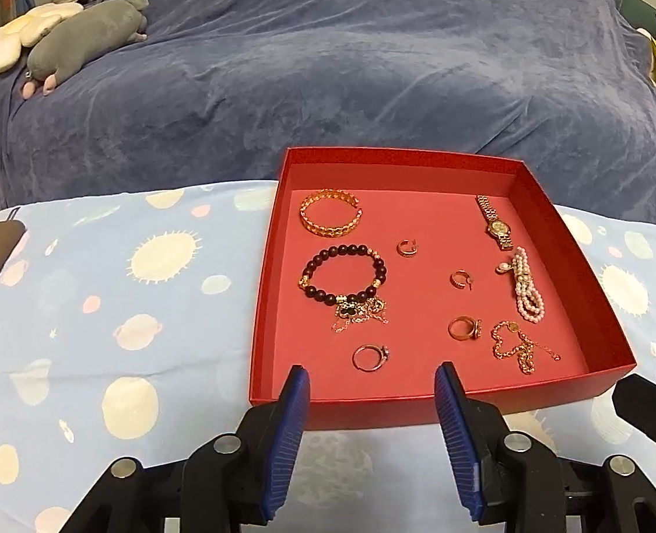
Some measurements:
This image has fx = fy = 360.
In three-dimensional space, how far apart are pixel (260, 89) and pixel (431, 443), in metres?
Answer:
0.704
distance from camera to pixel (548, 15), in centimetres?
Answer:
83.7
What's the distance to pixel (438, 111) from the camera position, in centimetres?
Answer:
68.2
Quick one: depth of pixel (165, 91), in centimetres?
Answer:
67.4
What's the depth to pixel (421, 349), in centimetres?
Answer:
23.9
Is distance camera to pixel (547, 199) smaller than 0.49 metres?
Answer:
Yes
